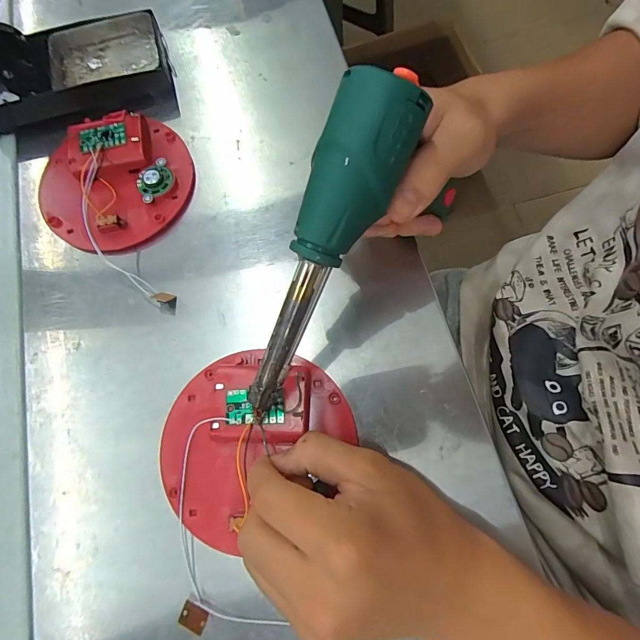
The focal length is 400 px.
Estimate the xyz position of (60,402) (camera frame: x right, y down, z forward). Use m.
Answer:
(-0.179, 0.057, 0.274)

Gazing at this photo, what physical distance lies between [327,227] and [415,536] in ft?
0.471

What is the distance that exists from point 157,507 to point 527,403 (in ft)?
0.910

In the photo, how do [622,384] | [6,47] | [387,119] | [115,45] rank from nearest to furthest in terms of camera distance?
[387,119], [622,384], [6,47], [115,45]

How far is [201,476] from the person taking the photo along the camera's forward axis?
0.815ft

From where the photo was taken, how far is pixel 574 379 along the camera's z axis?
0.311 metres

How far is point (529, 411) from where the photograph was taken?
1.019ft

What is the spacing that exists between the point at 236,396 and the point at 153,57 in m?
0.322

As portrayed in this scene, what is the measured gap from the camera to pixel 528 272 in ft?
1.188

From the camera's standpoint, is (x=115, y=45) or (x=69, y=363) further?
(x=115, y=45)

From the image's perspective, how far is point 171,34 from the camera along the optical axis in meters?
0.374

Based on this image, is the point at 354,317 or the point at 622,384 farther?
the point at 354,317

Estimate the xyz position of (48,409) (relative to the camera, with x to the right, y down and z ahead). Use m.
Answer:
(-0.188, 0.062, 0.274)

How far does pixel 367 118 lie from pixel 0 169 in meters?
0.342

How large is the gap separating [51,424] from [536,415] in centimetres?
35.3

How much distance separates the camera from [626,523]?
25.6 centimetres

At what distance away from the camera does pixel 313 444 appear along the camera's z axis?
0.210 meters

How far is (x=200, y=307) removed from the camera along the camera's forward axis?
292mm

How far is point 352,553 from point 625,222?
1.047ft

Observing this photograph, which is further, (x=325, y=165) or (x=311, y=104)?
(x=311, y=104)

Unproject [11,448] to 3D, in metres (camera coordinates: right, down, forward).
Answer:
(-0.208, 0.087, 0.268)

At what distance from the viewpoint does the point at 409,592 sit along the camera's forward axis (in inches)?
6.59

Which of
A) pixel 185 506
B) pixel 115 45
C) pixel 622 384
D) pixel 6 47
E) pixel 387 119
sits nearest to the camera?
pixel 387 119
